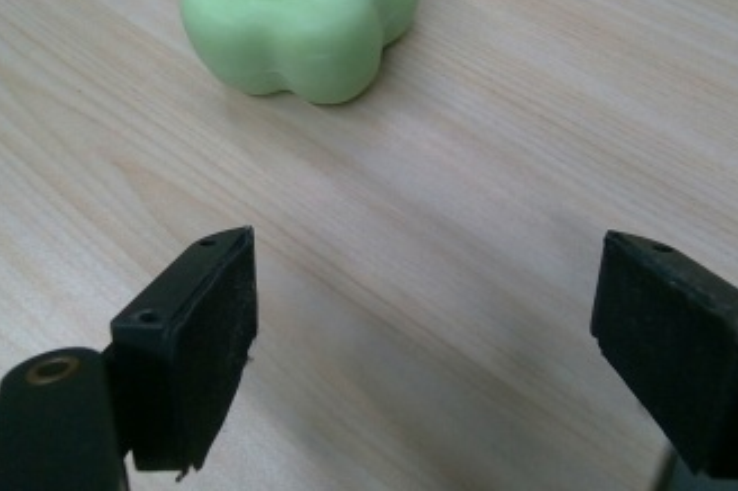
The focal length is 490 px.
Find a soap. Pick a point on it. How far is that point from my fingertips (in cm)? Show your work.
Where the fingertips would meet: pixel (415, 249), depth ≈ 11.2 cm
Soap: pixel (302, 19), depth ≈ 11.7 cm
Forward = object depth - fingertip depth = 11.7 - 11.2 = 0.5 cm
Right of the fingertips ≈ -2.7 cm
Down from the fingertips ≈ -5.5 cm
Total distance = √(forward² + right² + down²) = √(0.5² + (-2.7)² + (-5.5)²) = 6.1 cm
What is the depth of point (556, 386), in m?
0.123
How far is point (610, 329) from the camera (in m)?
0.089
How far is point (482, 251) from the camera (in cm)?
13.4
